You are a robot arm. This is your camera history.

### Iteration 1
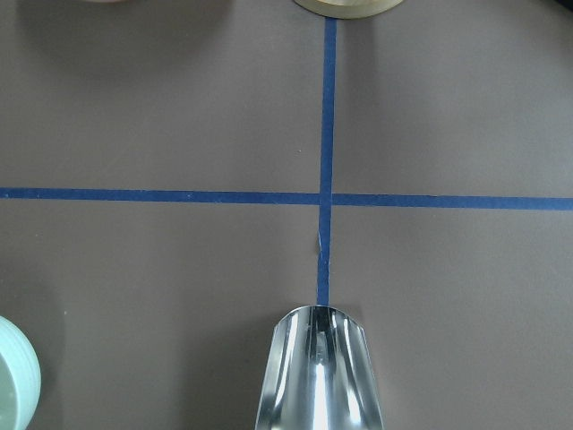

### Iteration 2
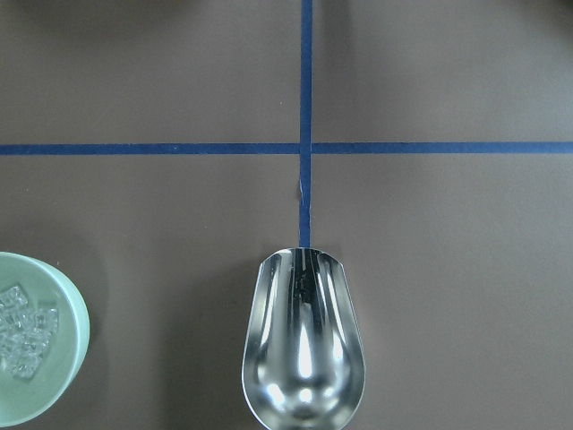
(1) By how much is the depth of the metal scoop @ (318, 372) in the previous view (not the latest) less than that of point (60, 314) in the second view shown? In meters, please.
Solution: 0.049
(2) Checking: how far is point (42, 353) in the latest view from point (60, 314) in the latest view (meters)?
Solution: 0.037
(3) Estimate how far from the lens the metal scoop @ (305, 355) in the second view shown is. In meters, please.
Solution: 0.341
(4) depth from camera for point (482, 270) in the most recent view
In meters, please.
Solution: 0.364
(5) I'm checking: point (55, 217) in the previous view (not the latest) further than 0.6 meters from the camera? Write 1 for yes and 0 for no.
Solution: 0
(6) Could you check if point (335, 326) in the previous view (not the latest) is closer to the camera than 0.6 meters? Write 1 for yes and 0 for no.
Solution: 1
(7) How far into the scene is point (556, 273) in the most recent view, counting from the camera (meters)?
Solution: 0.360
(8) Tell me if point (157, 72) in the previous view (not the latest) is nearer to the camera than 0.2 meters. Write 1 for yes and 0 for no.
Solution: 0
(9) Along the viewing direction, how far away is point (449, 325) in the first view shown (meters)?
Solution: 0.340
